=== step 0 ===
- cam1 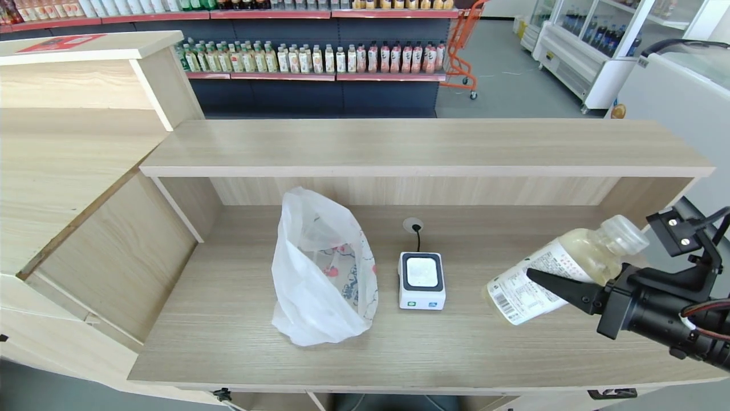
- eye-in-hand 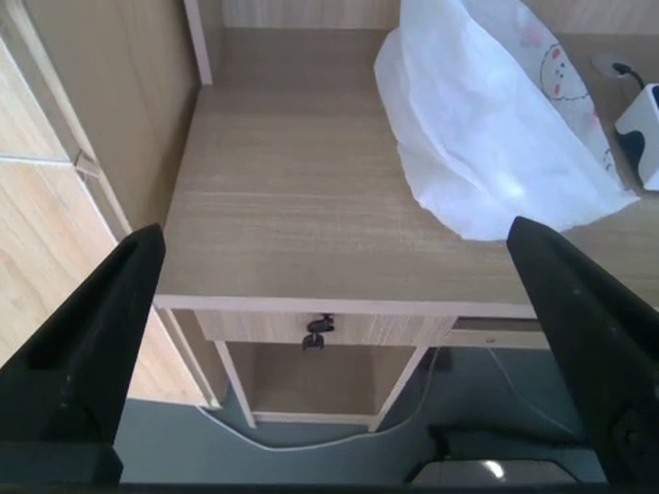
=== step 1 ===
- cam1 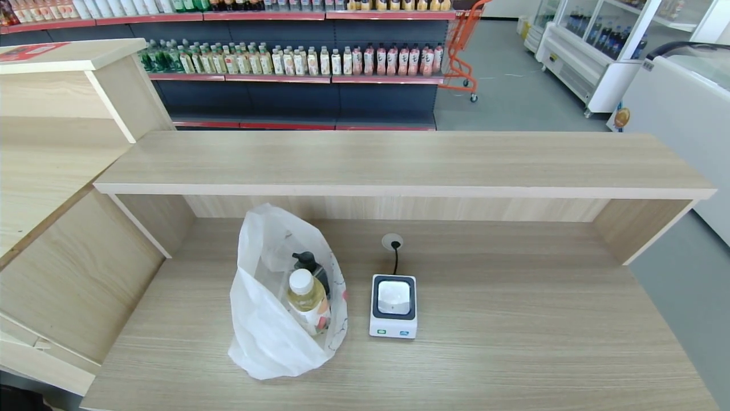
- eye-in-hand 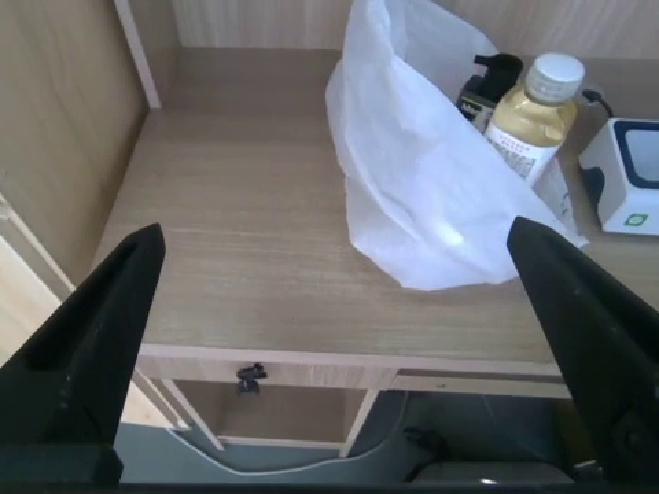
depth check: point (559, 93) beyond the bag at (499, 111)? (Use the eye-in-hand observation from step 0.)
yep
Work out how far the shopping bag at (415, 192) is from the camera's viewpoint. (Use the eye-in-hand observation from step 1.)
422 mm
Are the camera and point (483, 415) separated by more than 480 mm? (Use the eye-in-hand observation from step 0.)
yep
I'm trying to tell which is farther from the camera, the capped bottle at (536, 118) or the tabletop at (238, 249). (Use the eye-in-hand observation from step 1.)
the tabletop
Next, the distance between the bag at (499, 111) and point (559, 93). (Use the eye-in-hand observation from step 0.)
179 mm
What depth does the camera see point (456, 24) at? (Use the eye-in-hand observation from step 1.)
542 mm
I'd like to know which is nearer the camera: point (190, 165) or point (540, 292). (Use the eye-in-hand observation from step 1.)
point (540, 292)
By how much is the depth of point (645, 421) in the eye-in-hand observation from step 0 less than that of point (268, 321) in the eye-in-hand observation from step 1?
341 mm
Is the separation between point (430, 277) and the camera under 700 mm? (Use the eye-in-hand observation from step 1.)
yep
